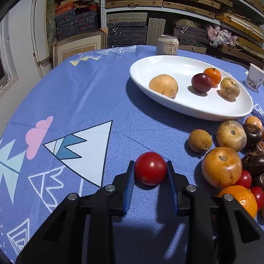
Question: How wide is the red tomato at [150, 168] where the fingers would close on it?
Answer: approx. 0.029 meters

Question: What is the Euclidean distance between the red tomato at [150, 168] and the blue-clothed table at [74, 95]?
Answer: approx. 0.206 meters

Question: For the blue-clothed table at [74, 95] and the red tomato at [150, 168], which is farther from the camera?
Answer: the blue-clothed table

